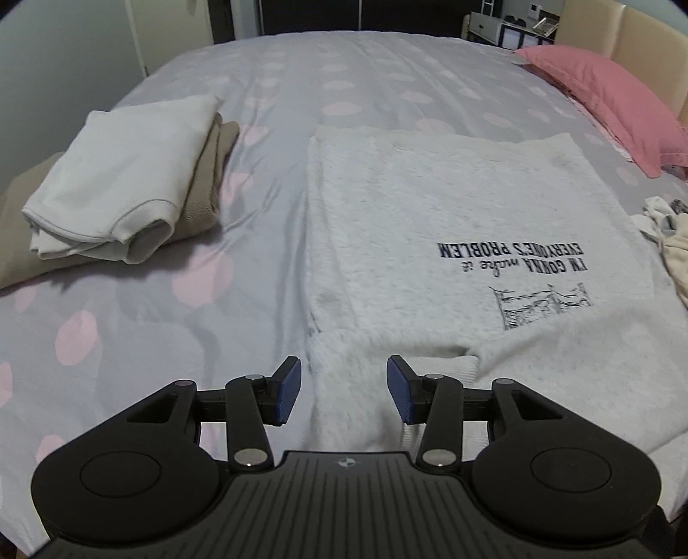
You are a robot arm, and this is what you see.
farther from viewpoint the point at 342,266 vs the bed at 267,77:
the bed at 267,77
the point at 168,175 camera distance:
0.285m
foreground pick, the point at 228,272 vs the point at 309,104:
the point at 228,272
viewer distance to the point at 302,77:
0.673m
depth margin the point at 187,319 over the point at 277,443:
0.061m
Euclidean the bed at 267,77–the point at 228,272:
0.647m
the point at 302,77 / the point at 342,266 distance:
0.622m
